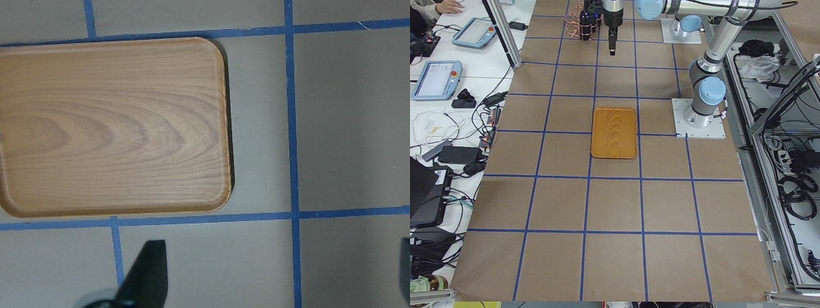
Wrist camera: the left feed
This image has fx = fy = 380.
[request] do i go right to grab the tray at x=104, y=126? True or false?
[reply] False
[request] Distance from the jaw tips to the tray at x=104, y=126 along the approach axis?
[reply] 332 millimetres
